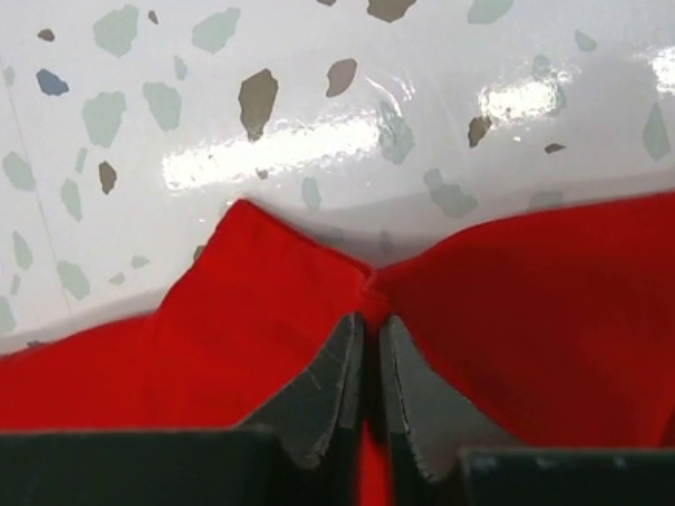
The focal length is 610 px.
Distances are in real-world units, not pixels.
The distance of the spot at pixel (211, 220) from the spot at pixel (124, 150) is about 45 mm.
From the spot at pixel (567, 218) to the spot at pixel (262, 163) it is 105 mm.
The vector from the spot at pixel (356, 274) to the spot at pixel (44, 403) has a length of 158 mm.
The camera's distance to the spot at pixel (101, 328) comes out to 248 mm.
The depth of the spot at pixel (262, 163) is 217 mm.
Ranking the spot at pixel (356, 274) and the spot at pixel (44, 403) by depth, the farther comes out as the spot at pixel (44, 403).
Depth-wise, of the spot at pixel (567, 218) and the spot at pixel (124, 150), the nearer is the spot at pixel (567, 218).
